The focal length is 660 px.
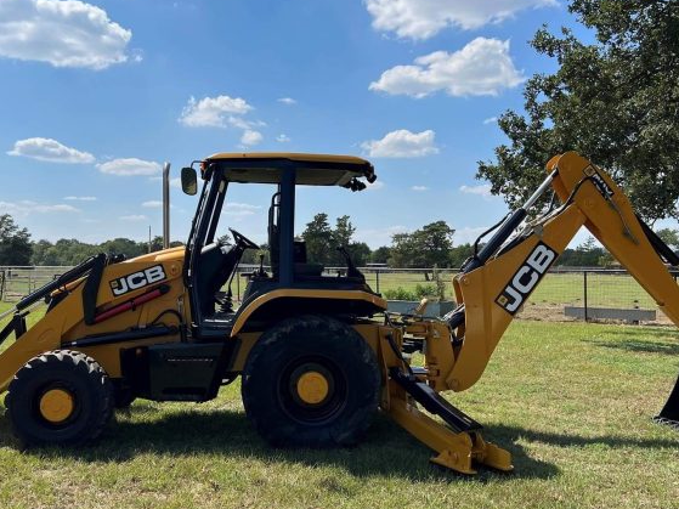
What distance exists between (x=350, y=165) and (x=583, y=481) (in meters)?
3.16

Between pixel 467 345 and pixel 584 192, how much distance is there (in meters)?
1.92

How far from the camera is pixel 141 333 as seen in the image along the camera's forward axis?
6.00m

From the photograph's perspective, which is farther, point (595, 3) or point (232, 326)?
point (595, 3)

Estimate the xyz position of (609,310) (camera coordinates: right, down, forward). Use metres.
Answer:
(7.47, 1.55, 18.89)

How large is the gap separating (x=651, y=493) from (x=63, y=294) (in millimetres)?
5165

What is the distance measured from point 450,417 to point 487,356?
106 centimetres

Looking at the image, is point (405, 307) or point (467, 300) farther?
point (405, 307)

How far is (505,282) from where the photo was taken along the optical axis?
6.35 m

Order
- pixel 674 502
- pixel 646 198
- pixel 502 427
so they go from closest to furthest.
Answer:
1. pixel 674 502
2. pixel 502 427
3. pixel 646 198

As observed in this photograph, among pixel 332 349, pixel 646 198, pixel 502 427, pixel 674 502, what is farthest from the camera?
pixel 646 198

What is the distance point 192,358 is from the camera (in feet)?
19.1

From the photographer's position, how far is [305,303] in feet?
19.5

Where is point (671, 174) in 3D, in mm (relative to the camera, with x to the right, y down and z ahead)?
(6372, -1551, 13162)

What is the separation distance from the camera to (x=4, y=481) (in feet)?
15.4

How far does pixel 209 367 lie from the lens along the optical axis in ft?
19.2

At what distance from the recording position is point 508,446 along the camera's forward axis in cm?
597

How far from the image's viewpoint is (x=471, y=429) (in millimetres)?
5264

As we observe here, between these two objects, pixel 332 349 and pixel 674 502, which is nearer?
pixel 674 502

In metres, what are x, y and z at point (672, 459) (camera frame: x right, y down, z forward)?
(2.73, 1.69, 5.66)

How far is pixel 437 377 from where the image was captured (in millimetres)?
6283

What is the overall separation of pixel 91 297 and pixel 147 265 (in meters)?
0.60

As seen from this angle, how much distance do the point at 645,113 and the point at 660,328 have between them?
647 centimetres
